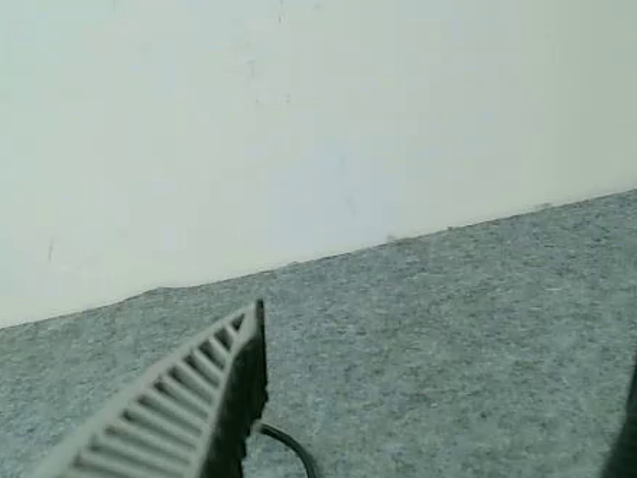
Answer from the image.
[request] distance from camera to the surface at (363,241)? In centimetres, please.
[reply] The surface at (363,241) lies at roughly 50.2 cm from the camera.
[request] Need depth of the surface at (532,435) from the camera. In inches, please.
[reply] From the lens, the surface at (532,435) is about 12.1 in away.
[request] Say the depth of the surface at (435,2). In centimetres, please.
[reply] In camera coordinates, the surface at (435,2) has a depth of 41.9 cm.
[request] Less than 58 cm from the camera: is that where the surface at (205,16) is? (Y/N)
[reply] Y
